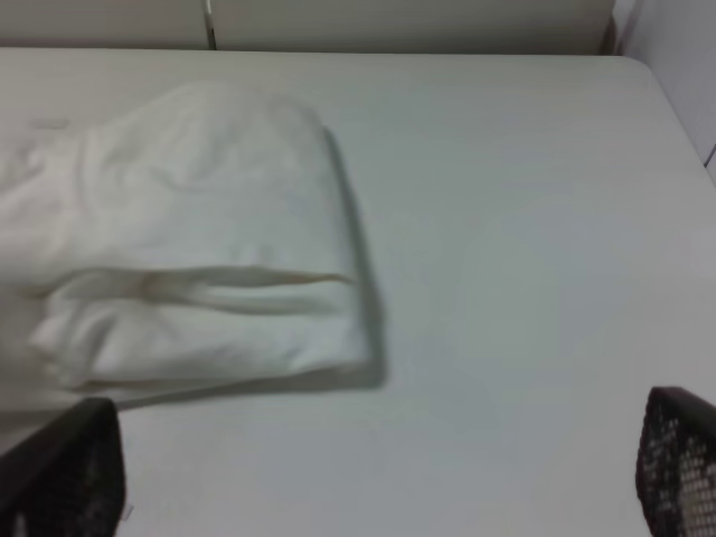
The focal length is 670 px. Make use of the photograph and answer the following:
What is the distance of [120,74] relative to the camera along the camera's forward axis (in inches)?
24.90

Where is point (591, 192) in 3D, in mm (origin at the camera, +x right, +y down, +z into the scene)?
(185, -63, 533)

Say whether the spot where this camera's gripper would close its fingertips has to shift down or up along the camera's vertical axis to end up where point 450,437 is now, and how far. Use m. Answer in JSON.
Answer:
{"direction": "down", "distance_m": 0.065}

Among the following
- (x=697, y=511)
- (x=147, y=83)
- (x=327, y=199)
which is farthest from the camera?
(x=147, y=83)

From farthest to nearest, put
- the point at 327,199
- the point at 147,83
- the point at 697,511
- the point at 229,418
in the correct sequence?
the point at 147,83, the point at 327,199, the point at 229,418, the point at 697,511

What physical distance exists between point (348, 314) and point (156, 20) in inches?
15.13

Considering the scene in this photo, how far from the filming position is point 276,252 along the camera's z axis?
450 millimetres

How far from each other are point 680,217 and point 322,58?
1.163 ft

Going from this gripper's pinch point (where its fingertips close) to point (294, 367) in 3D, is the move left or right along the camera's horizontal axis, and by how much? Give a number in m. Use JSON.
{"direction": "left", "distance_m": 0.042}

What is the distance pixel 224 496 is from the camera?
371 mm

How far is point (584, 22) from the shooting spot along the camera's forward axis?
2.168 ft

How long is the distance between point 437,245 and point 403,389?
4.80 inches

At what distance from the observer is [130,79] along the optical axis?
0.626m

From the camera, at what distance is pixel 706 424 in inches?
3.98

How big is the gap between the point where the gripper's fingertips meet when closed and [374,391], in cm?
29.6

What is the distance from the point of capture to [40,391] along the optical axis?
1.356ft

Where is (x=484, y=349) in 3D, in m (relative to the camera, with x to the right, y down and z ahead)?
(0.083, 0.049, 0.433)

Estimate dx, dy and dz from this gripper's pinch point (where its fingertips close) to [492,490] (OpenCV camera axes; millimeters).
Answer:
(71, 89, 252)

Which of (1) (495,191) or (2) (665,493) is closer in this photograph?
(2) (665,493)

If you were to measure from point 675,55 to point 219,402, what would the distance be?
491 millimetres

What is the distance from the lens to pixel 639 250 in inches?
19.36

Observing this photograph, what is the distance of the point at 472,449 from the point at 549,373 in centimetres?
7.5

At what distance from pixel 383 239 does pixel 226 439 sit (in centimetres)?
18.2

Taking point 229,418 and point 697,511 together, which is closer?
point 697,511

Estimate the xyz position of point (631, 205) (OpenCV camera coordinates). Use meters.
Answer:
(0.212, -0.052, 0.523)

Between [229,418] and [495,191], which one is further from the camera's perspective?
[495,191]

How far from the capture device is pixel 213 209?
1.551 ft
